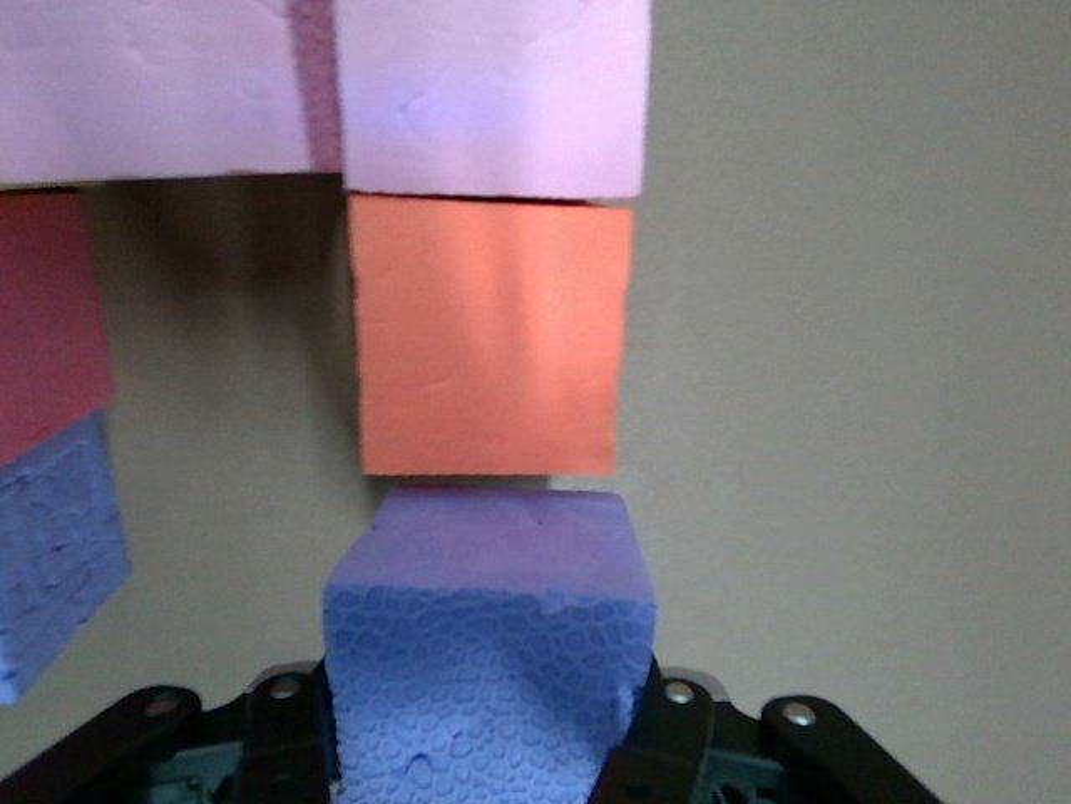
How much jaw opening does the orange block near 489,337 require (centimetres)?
5.8 centimetres

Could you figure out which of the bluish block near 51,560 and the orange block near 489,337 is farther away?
The bluish block

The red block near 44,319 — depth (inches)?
6.4 inches

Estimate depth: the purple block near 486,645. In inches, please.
4.4 inches

